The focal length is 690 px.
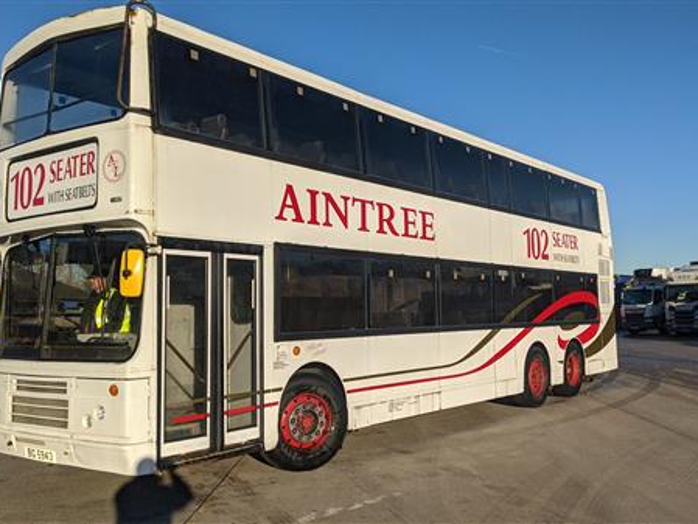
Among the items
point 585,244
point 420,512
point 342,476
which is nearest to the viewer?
point 420,512

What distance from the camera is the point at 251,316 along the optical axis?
7.13m

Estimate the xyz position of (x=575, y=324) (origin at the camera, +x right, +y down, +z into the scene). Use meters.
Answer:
(4.50, 1.23, 13.52)

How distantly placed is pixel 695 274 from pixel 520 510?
107 feet

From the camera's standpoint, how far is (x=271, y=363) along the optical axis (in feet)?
23.6

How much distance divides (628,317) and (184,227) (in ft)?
122

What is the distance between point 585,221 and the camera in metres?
14.2

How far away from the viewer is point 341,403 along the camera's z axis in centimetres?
798

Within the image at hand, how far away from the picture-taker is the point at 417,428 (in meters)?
10.3

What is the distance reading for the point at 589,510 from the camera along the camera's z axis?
6.08m

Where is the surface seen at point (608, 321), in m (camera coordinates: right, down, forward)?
(5.70, 1.30, 14.95)

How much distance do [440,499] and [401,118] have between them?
5.20m

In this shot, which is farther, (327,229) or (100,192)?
(327,229)

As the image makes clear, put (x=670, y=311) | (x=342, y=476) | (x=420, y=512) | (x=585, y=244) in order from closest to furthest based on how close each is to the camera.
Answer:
(x=420, y=512) < (x=342, y=476) < (x=585, y=244) < (x=670, y=311)

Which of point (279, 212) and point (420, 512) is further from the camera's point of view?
point (279, 212)

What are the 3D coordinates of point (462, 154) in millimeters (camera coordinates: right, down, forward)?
(1750, -1653, 10578)

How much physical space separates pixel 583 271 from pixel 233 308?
915cm

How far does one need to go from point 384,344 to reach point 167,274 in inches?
130

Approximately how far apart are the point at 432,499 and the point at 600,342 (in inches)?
364

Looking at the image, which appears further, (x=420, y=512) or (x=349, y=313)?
(x=349, y=313)

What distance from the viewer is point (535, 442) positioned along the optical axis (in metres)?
9.14

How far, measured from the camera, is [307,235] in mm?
7795

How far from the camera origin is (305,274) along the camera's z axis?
7737mm
